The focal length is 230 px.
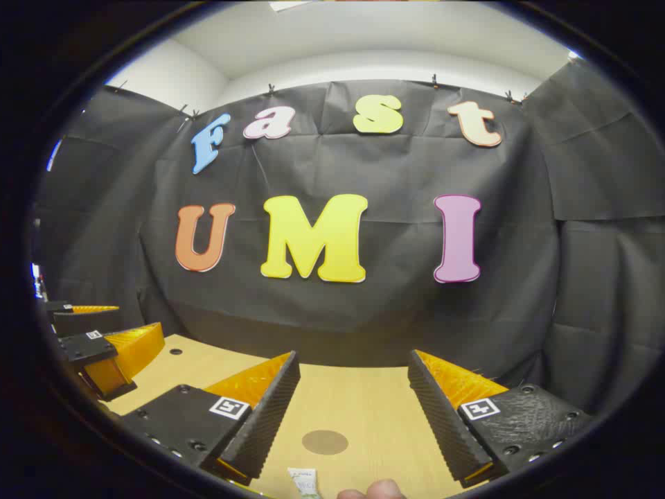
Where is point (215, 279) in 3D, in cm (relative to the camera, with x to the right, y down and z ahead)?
(-43.1, 12.0, 72.8)

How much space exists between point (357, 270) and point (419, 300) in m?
0.221

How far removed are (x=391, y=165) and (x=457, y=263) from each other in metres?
0.441

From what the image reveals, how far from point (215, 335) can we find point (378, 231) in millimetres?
725

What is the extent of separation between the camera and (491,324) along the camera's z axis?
1.826 ft

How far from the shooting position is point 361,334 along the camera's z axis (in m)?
0.645

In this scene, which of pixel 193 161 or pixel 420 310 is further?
pixel 193 161

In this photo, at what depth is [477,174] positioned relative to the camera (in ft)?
2.020

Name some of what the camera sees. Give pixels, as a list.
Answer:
- coaster [325, 441]
- toothpaste tube [303, 482]

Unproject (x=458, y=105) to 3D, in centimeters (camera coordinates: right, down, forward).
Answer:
(52.6, -74.1, 66.6)

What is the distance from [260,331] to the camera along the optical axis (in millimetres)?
676

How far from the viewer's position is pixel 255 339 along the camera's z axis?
676 millimetres

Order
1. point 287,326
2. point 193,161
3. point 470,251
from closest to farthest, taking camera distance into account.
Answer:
point 470,251 < point 287,326 < point 193,161

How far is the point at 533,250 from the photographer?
1.747ft

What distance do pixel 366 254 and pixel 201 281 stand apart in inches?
24.56

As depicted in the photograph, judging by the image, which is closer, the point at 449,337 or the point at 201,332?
the point at 449,337

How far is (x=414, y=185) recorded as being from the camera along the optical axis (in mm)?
683

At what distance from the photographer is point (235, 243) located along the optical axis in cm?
75.1
